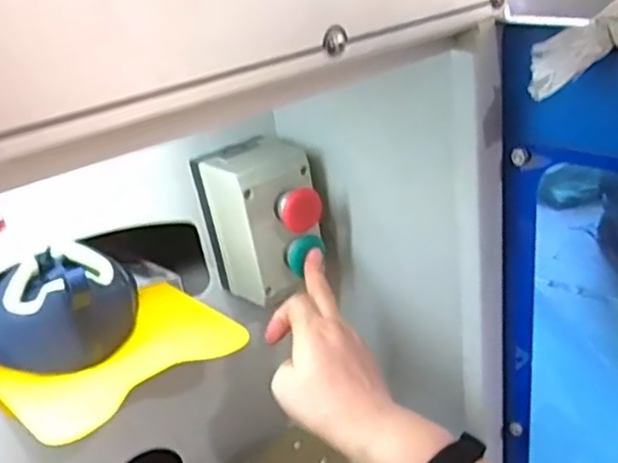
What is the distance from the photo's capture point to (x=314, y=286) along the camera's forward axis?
1.747 feet

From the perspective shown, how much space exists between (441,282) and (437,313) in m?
0.03

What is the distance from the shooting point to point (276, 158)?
1.849 ft

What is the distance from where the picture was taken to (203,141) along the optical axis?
581mm

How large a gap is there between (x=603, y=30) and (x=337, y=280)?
360 mm

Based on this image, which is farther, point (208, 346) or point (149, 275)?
point (149, 275)

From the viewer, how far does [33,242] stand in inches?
19.60

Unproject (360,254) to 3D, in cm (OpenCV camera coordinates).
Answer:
(4.9, 2.2, 59.2)

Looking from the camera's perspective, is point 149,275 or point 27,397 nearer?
point 27,397

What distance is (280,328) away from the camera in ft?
1.72

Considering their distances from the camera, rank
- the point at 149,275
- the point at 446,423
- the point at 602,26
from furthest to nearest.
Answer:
the point at 149,275
the point at 446,423
the point at 602,26

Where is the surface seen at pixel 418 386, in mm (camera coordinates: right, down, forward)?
(101, 144, 577)

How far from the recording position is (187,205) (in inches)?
22.98

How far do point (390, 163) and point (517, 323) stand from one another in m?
0.16

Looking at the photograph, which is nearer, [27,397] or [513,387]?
[27,397]

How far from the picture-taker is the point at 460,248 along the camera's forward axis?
0.46m

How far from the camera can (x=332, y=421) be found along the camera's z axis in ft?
1.42

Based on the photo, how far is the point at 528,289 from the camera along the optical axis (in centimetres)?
46.3

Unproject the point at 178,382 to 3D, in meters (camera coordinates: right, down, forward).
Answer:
(-0.121, 0.144, 0.625)

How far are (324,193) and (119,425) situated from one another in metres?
0.27

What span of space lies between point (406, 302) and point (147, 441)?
271mm

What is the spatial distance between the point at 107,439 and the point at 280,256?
218 mm

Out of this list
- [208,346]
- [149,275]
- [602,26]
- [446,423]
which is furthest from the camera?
[149,275]
